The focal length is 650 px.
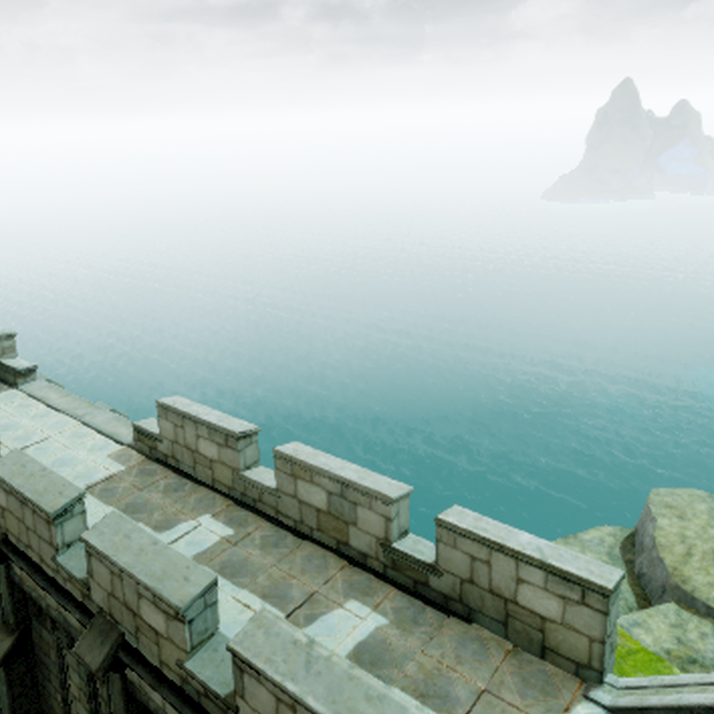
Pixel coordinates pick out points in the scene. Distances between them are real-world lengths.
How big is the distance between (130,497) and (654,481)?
6396 centimetres

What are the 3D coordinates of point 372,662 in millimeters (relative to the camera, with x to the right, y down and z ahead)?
(72, 3913, 9278)

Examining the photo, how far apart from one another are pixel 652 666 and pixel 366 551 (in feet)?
13.0

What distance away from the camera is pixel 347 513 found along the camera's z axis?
1086cm

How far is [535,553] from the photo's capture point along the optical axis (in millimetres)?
9263

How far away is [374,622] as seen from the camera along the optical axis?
995 cm

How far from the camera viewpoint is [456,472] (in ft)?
223

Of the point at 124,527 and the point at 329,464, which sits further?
the point at 329,464

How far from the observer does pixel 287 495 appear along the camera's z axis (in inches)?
457

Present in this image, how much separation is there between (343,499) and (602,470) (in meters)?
64.5

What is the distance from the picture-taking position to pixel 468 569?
980 cm

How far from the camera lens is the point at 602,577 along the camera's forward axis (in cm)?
893

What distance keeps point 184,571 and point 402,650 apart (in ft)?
10.2

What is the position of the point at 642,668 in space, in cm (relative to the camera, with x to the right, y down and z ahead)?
(364, 405, 1016)

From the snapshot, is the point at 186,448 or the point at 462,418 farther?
the point at 462,418

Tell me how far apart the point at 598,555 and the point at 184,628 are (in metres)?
14.0

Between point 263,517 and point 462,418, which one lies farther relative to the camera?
point 462,418

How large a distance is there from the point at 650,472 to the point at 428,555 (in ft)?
210

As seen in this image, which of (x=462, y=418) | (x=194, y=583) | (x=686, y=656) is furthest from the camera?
(x=462, y=418)

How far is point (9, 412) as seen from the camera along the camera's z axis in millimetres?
15590

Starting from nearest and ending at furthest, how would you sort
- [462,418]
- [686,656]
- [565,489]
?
[686,656]
[565,489]
[462,418]

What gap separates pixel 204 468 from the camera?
1282 centimetres

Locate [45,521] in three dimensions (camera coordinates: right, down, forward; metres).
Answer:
(-4.90, 2.57, 9.87)
